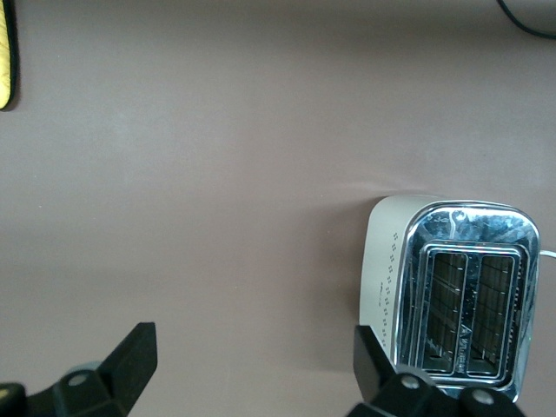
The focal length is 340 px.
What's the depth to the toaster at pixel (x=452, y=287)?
~383 millimeters

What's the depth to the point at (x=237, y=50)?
~518 millimeters

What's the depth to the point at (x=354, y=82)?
~522 millimeters

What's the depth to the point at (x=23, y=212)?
~537 millimeters

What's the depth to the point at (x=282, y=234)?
~541 millimeters

